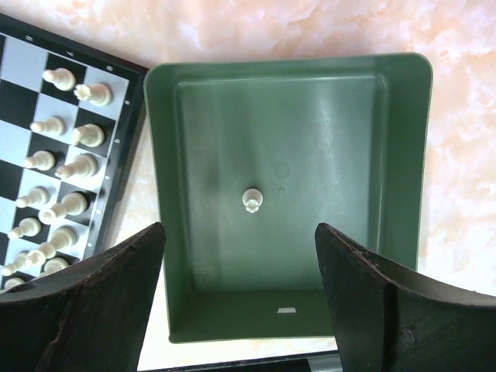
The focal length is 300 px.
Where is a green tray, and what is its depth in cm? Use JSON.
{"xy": [324, 133], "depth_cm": 25.3}
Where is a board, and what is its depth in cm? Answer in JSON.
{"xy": [32, 49], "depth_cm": 22.8}
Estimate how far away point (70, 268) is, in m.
0.09
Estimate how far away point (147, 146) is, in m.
0.26
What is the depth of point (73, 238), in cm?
25.8
